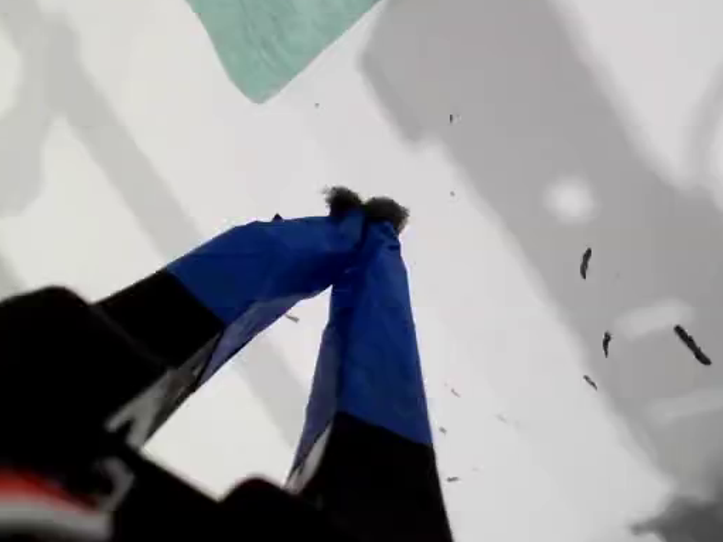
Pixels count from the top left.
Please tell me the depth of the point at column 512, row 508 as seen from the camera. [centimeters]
28.5 centimeters
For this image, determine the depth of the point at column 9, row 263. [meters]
0.410 meters
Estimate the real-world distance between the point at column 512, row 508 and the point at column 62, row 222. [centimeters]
26.4 centimeters
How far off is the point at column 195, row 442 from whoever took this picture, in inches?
15.2 inches
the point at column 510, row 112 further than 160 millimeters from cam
yep
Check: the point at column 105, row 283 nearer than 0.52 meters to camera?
yep
